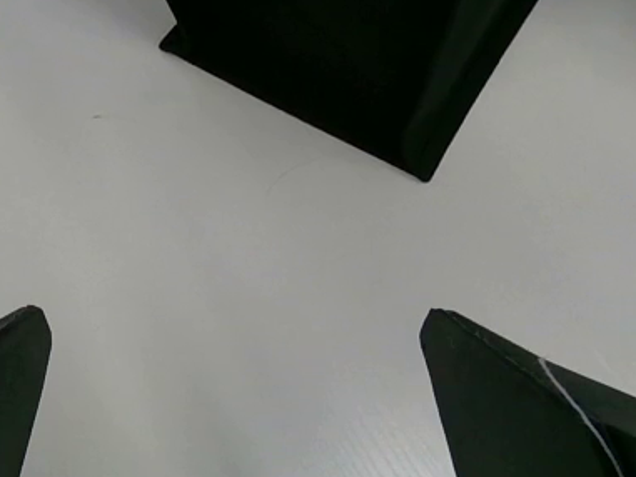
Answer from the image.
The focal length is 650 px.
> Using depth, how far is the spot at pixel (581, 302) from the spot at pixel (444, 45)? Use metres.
Around 0.176 m.
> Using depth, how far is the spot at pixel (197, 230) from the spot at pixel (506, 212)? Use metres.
Around 0.192 m.
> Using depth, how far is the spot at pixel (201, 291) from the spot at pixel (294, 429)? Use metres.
Around 0.097 m.
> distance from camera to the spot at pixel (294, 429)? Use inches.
14.0 in from the camera.
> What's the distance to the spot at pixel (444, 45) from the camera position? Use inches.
Estimated at 12.6 in.
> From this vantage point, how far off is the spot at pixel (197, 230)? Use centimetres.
It's roughly 39.9 cm from the lens.
